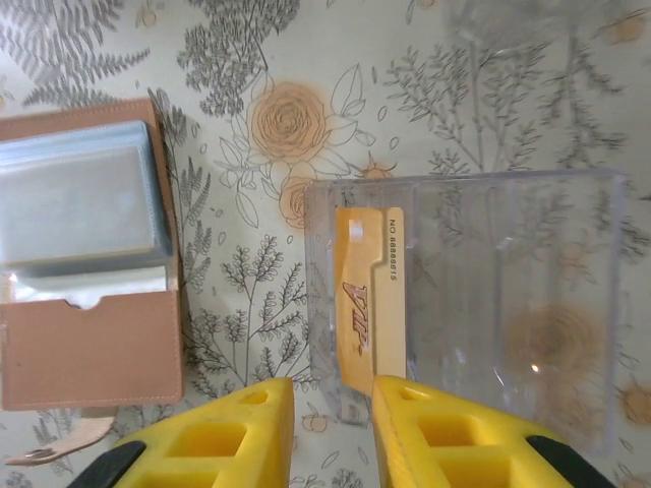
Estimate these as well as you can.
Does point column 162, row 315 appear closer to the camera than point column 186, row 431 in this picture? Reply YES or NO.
NO
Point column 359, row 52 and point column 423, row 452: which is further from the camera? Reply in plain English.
It would be point column 359, row 52.
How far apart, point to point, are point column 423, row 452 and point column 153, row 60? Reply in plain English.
roughly 22.1 centimeters
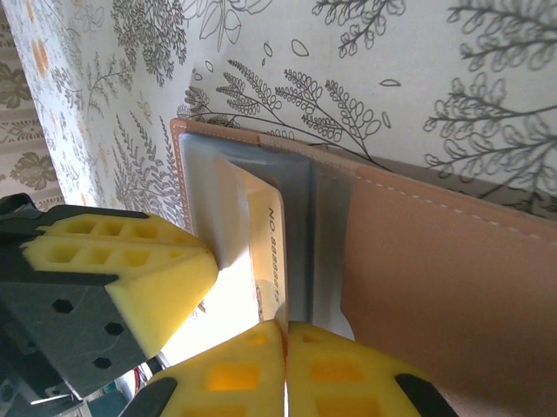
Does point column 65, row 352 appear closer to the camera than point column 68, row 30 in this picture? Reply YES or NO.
YES
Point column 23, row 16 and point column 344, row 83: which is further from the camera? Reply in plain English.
It would be point column 23, row 16.
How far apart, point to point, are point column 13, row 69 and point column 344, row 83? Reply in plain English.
roughly 62.3 centimeters
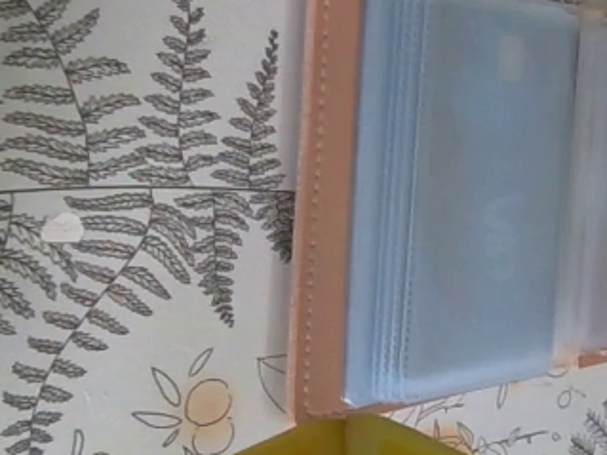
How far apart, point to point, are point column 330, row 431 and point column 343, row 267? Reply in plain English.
roughly 7.7 centimeters
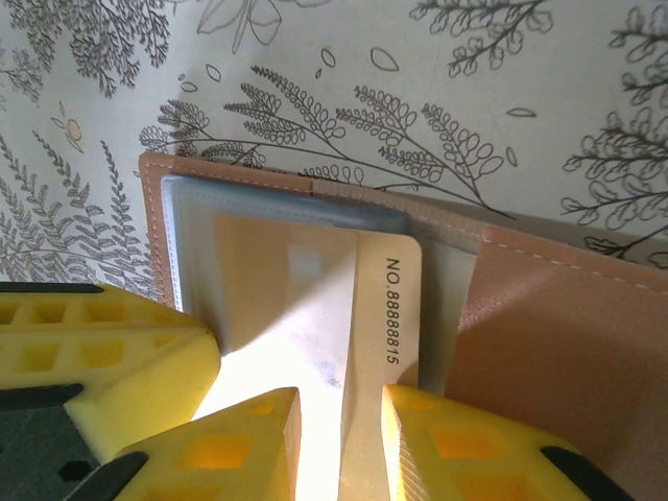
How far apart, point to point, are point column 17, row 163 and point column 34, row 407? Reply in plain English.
roughly 13.9 centimeters
